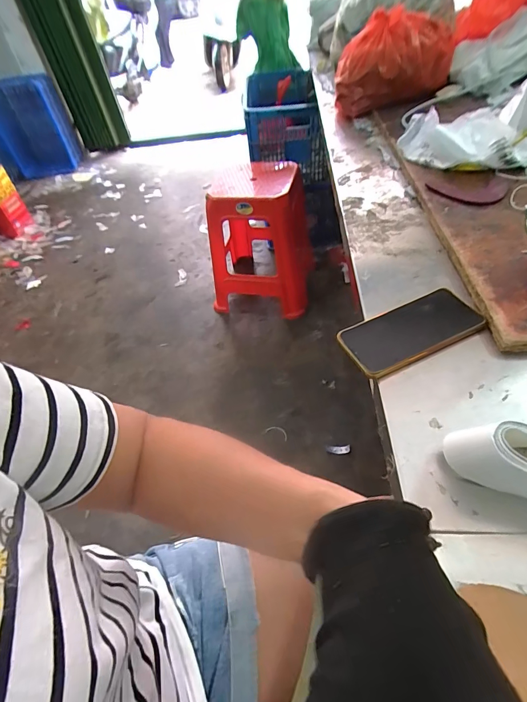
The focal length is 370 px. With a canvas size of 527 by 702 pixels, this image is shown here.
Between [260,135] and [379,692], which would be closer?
[379,692]

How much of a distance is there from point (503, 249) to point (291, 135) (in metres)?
1.178

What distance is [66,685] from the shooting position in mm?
148

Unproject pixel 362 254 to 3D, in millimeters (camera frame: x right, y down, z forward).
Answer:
(151, -147, 561)

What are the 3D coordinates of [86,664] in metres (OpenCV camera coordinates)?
(-0.077, 0.137, 0.162)

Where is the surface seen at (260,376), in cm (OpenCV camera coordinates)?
(-0.9, 9.5, 135.2)

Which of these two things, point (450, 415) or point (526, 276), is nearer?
point (450, 415)

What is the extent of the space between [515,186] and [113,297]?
1.649 metres

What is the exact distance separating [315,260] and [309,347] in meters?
0.580

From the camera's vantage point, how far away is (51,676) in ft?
0.472

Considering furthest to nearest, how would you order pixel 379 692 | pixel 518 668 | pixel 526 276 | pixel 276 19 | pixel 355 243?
pixel 276 19, pixel 355 243, pixel 526 276, pixel 518 668, pixel 379 692

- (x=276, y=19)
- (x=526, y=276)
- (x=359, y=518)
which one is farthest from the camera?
(x=276, y=19)

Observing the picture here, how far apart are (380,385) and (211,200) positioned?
1.021 metres

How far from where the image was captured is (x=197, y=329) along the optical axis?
1.560 meters

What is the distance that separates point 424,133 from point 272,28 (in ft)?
3.880

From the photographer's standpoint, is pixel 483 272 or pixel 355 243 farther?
pixel 355 243

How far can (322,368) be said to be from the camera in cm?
129.1

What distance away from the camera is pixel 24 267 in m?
2.012

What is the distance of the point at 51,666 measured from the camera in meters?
0.146

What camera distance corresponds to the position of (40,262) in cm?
213.9

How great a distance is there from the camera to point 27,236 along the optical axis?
2231 millimetres

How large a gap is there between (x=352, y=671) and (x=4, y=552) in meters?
0.145

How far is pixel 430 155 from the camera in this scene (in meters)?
0.665
